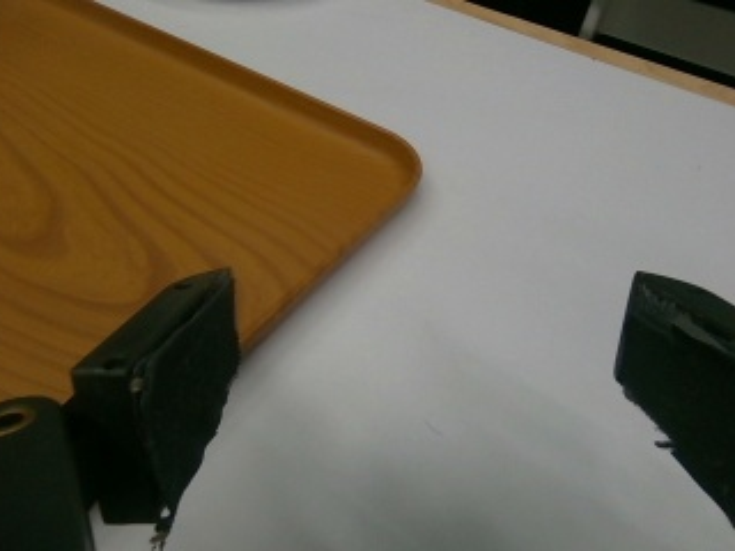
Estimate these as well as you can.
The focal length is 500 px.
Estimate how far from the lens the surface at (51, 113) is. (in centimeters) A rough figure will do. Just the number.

26

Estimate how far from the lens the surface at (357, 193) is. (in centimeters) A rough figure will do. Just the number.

24

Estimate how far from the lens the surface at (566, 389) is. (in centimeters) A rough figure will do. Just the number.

18

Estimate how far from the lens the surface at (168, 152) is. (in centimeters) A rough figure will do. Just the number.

24

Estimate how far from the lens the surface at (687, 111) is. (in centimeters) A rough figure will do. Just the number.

34

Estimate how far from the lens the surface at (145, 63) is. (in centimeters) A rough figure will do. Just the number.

30

